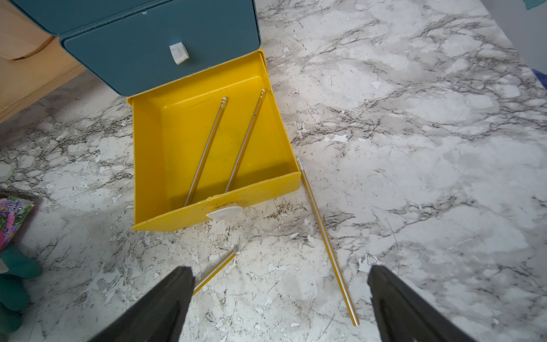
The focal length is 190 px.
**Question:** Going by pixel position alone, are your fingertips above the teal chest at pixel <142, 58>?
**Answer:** No

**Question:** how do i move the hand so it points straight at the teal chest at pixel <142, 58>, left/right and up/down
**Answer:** Left 14.7 centimetres and up 9.6 centimetres

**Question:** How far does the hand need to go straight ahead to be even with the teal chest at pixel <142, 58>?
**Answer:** Approximately 17.4 centimetres

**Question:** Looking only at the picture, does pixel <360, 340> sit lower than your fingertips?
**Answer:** Yes

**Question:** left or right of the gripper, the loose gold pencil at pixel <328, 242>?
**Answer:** Right

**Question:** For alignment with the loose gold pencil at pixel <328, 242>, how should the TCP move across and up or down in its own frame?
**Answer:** Right 6.2 centimetres and down 8.5 centimetres

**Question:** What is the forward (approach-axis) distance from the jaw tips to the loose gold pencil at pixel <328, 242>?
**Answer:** Approximately 10.4 centimetres

